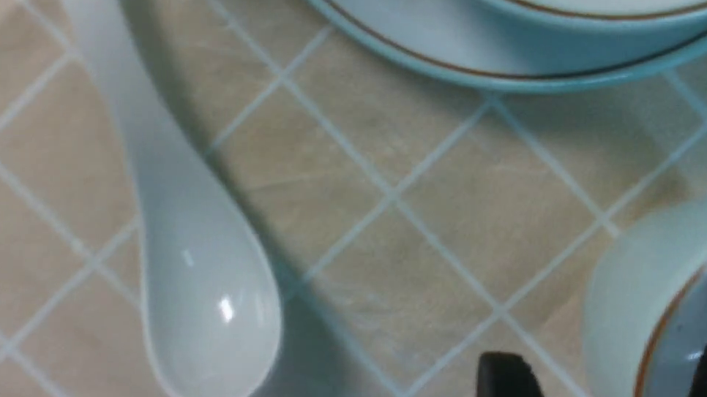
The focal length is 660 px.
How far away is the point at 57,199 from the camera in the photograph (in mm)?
204

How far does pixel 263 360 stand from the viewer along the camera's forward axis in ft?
0.58

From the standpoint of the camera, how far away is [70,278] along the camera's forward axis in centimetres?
20.6

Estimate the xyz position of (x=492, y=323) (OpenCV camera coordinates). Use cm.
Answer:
(4.2, 3.8, 19.9)

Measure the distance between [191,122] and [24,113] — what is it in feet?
0.16

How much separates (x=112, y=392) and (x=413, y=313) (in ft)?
0.32

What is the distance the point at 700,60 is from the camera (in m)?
0.19

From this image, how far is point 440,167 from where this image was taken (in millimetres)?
196

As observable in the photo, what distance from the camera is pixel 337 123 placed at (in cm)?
19.6

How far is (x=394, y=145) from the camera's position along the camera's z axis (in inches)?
7.71

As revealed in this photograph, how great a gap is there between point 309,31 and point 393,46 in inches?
1.21

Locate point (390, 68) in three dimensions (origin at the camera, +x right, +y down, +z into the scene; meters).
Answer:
(0.011, -0.038, 0.194)

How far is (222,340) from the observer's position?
18.3 cm

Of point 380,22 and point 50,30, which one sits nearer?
point 380,22

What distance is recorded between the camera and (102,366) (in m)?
0.21

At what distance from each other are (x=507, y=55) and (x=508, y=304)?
74 mm

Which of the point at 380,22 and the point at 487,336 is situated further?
the point at 487,336

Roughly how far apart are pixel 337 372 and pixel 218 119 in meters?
0.09

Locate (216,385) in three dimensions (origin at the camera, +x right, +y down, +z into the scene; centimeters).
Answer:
(-3.7, 5.1, 17.8)

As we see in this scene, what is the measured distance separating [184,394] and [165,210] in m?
0.05

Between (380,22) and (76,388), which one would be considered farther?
(76,388)
